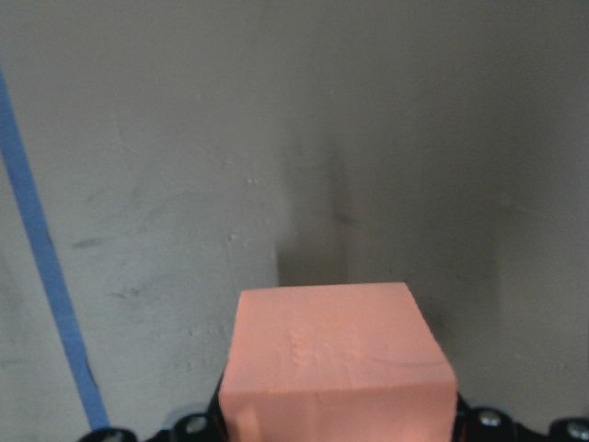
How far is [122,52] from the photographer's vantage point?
0.164m

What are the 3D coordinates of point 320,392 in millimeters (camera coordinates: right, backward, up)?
(6, -110, -44)

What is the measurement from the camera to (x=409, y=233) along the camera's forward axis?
0.180 metres

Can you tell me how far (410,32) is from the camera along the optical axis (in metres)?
0.160

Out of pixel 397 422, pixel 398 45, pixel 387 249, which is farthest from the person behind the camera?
pixel 387 249

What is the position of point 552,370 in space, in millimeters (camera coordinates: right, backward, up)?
(117, -194, -68)

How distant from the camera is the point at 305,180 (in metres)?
0.175

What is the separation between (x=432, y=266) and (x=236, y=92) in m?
0.108

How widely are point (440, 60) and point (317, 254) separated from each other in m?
0.091

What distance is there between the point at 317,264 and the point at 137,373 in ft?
0.326

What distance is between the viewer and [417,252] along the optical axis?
0.596ft

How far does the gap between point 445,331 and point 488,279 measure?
0.029m

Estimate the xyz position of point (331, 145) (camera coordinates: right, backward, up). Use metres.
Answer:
(0.014, -0.171, 0.031)

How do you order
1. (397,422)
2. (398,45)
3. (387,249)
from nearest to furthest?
(397,422) → (398,45) → (387,249)

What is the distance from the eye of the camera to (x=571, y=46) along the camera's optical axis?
6.30 inches

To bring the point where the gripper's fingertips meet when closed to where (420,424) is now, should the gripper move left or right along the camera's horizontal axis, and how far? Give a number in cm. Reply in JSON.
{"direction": "right", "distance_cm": 1.9}

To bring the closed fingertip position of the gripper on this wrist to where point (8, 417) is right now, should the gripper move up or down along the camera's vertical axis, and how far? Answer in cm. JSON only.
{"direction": "down", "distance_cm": 3.7}

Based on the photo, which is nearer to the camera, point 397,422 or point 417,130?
point 397,422

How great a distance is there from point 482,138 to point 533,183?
0.029m

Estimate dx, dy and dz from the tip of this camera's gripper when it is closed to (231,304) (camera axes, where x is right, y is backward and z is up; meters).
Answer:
(-0.041, -0.029, 0.022)

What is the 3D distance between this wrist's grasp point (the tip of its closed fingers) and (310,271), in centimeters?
4.4

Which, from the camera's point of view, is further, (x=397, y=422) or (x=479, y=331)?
(x=479, y=331)

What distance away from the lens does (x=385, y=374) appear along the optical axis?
0.114m

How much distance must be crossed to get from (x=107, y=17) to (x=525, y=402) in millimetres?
244

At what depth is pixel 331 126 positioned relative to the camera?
16.9 centimetres

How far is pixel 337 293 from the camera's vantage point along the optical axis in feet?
0.515

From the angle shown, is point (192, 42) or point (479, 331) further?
point (479, 331)
